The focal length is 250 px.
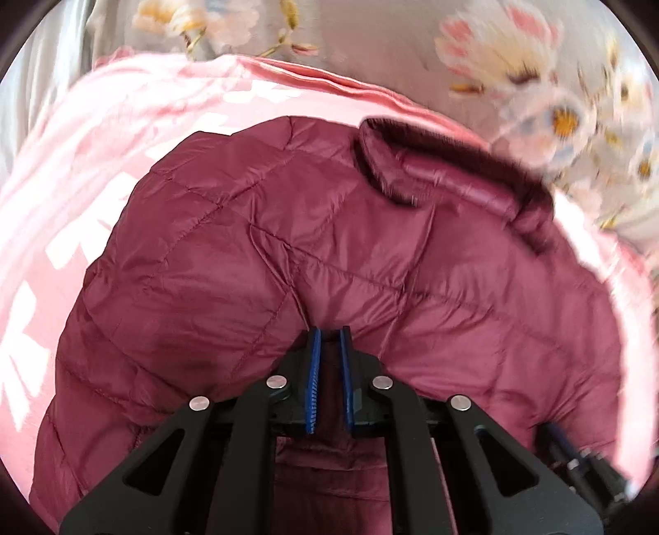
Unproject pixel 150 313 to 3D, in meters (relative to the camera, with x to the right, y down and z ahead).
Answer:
(-0.092, 0.024, 0.105)

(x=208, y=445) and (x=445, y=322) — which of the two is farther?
(x=445, y=322)

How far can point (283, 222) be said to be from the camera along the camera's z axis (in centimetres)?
14.9

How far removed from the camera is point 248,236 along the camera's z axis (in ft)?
0.453

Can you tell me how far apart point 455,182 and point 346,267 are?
17.7 cm

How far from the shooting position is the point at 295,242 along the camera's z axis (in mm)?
142

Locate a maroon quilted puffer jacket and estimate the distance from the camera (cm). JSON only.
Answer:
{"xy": [329, 246], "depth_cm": 14.5}

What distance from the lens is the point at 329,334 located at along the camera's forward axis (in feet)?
0.386

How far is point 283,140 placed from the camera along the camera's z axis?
21.1 cm

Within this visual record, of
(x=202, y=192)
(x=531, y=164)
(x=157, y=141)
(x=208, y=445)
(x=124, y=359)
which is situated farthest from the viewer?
(x=531, y=164)

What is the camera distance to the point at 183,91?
255mm

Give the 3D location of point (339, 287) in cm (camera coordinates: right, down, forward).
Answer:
(0.5, 1.1, 13.1)

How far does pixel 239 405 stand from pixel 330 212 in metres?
0.131

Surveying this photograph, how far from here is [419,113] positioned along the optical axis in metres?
0.332

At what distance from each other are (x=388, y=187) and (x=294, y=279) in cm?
11.4

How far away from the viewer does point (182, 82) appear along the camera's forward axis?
26.3 cm

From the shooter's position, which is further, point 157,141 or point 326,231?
point 157,141

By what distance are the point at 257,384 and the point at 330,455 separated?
0.050 metres
